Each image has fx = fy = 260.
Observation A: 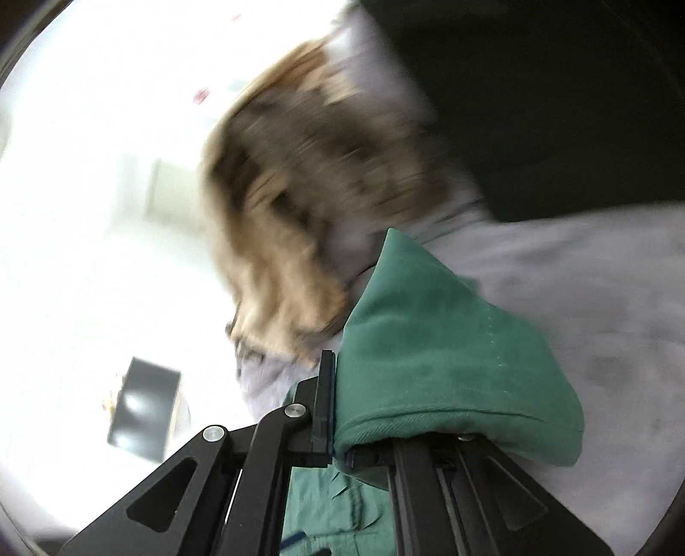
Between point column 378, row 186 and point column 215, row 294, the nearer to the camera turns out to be point column 378, row 186.
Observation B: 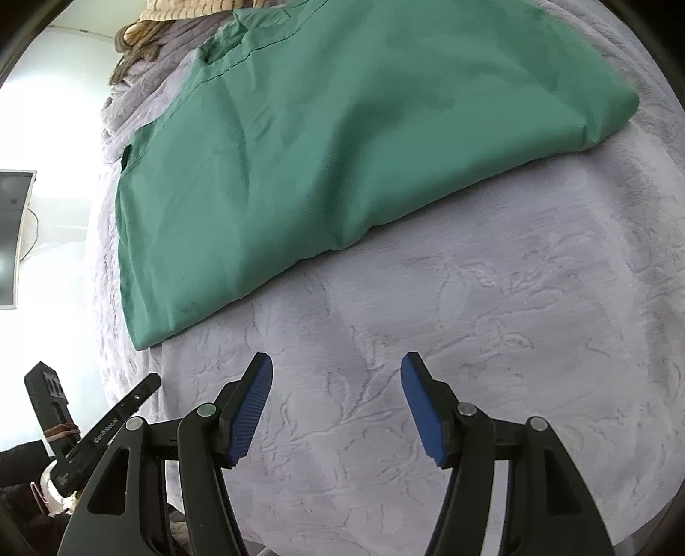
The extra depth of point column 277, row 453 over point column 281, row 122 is 0.04 m.
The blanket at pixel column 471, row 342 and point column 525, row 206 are 0.08 m apart.
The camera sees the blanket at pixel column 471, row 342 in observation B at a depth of 0.13 m.
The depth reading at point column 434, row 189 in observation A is 0.26 m.
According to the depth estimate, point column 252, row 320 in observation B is 0.19 m from the camera.
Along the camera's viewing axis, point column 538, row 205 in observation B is 0.11 m out.
